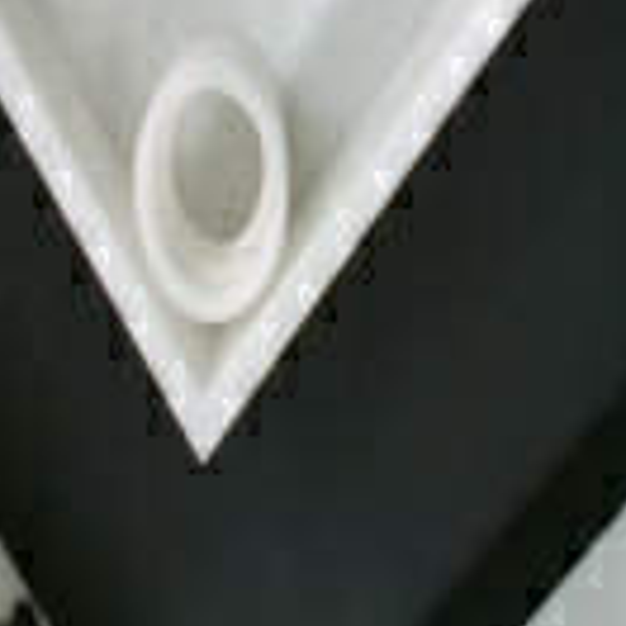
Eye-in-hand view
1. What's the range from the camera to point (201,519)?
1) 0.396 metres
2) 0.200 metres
2
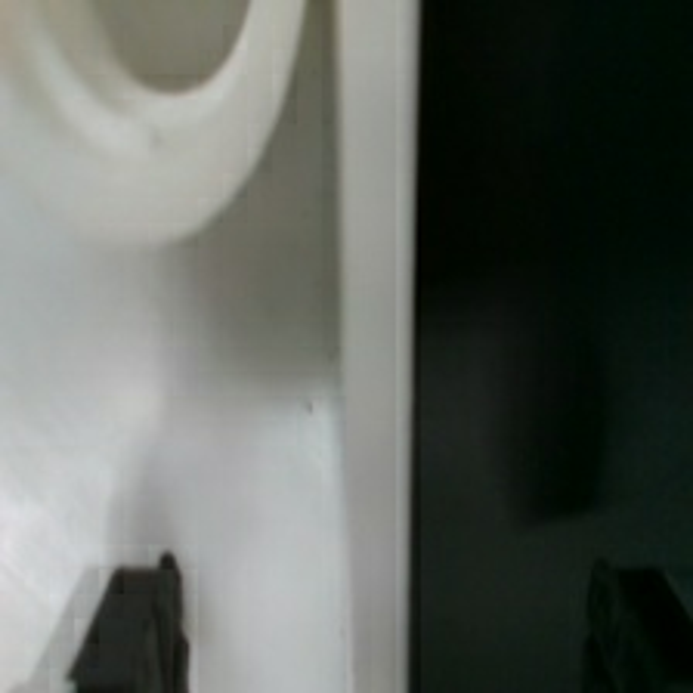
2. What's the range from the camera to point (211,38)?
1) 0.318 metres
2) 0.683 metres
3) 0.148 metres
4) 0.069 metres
4
